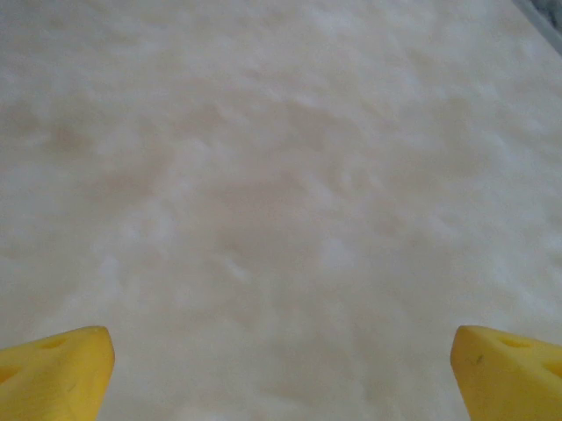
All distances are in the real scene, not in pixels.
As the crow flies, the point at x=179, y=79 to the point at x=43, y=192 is 4.5 inches.
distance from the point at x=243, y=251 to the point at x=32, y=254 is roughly 4.4 inches
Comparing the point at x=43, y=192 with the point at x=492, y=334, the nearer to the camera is the point at x=492, y=334.
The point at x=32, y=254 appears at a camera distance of 7.0 inches.
